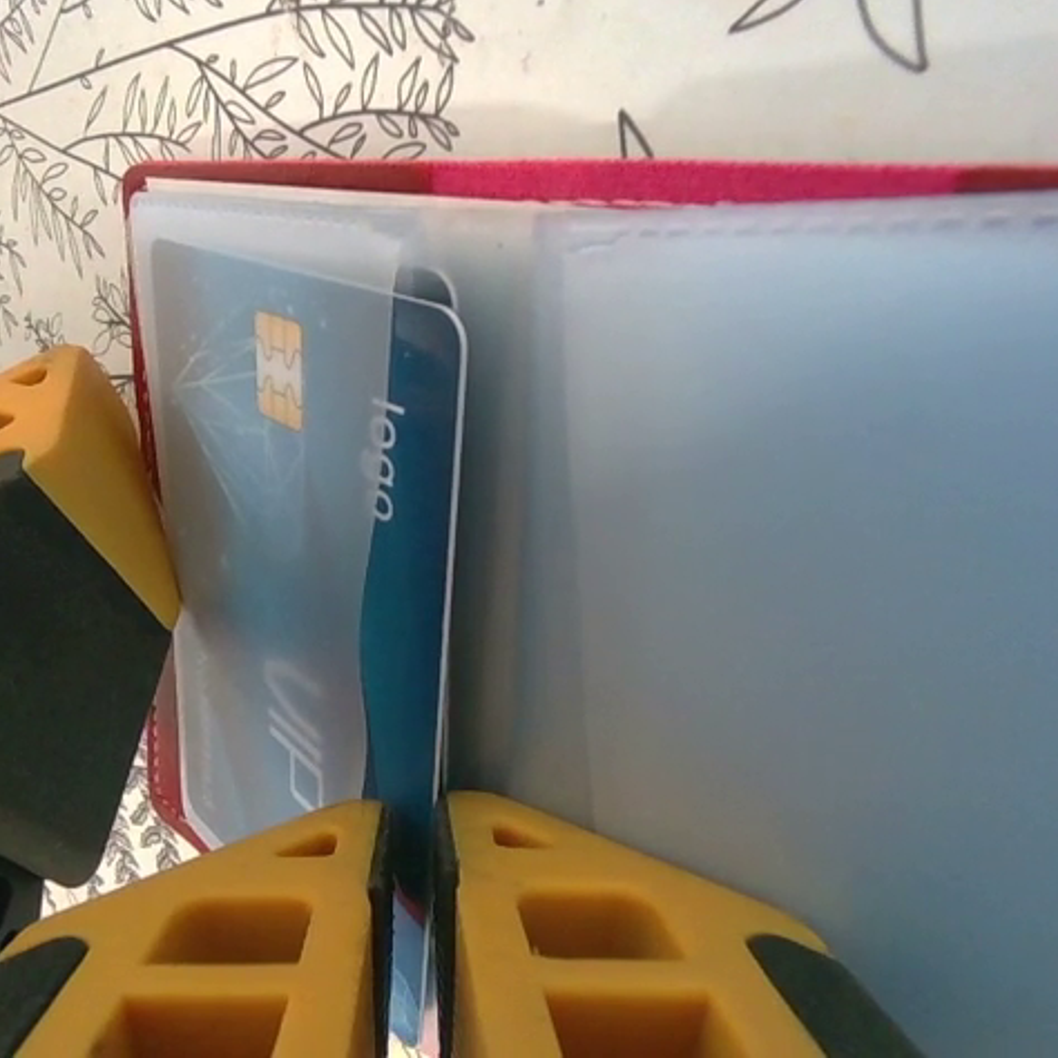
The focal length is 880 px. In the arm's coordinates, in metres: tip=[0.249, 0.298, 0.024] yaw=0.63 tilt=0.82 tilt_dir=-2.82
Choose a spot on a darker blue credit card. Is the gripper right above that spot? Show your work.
Darker blue credit card: pixel (422, 592)
Spot straight below the gripper: (416, 839)
Offset right in the image ≈ 0.000 m
Offset up in the image ≈ 0.027 m
Image right, in the arm's axes = (cos(yaw), sin(yaw)) = (cos(0.63), sin(0.63)) = (0.808, 0.589)
Image up, in the arm's axes = (-sin(yaw), cos(yaw)) = (-0.589, 0.808)
Move = offset right × image right + offset up × image up = 0.000 × (0.808, 0.589) + 0.027 × (-0.589, 0.808) = (-0.016, 0.022) m
New position = tip + move = (0.249, 0.298) + (-0.016, 0.022) = (0.233, 0.320) m
Length of the move = √((-0.016)² + 0.022²) = 0.027 m
Lined up (within 0.02 m)? 0.027 ≥ 0.02, so no
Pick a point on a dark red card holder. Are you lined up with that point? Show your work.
Dark red card holder: pixel (364, 181)
Spot straight below the gripper: (416, 839)
Offset right in the image ≈ -0.014 m
Offset up in the image ≈ 0.068 m
Image right, in the arm's axes = (cos(yaw), sin(yaw)) = (cos(0.63), sin(0.63)) = (0.808, 0.589)
Image up, in the arm's axes = (-sin(yaw), cos(yaw)) = (-0.589, 0.808)
Move = offset right × image right + offset up × image up = -0.014 × (0.808, 0.589) + 0.068 × (-0.589, 0.808) = (-0.051, 0.047) m
New position = tip + move = (0.249, 0.298) + (-0.051, 0.047) = (0.198, 0.345) m
Length of the move = √((-0.051)² + 0.047²) = 0.069 m
Lined up (within 0.02 m)? 0.069 ≥ 0.02, so no
